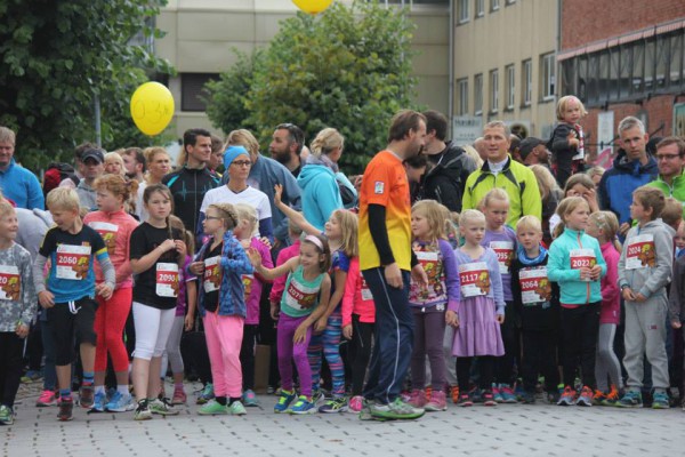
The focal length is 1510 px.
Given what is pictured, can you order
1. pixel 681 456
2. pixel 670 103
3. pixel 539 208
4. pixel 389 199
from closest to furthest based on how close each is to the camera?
1. pixel 681 456
2. pixel 389 199
3. pixel 539 208
4. pixel 670 103

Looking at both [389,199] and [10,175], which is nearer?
[389,199]

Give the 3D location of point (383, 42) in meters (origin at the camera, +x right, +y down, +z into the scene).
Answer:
(1.02, -4.67, 38.06)

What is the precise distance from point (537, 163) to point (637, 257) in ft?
9.26

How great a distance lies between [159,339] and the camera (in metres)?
11.8

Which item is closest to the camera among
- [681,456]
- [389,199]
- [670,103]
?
[681,456]

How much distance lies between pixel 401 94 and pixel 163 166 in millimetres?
24327

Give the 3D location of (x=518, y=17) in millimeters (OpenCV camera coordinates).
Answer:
(5871, -7011, 50281)

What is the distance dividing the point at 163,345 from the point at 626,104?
28.5 metres

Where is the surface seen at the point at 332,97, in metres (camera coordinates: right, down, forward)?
(-0.23, -3.10, 35.88)

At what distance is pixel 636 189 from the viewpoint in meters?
13.4

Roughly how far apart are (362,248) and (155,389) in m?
2.17

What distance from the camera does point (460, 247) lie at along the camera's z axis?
40.3 feet

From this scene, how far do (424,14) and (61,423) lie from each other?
51001 millimetres

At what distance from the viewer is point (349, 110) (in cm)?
3603

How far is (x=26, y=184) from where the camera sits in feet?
46.4

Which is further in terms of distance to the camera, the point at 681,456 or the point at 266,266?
the point at 266,266

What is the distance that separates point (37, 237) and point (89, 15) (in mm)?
7385

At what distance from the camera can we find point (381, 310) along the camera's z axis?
10.9m

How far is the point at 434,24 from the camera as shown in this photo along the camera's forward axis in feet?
200

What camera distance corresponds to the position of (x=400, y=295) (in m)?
10.8

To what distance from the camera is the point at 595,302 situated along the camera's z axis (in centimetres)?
1230

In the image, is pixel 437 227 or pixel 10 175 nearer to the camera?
pixel 437 227
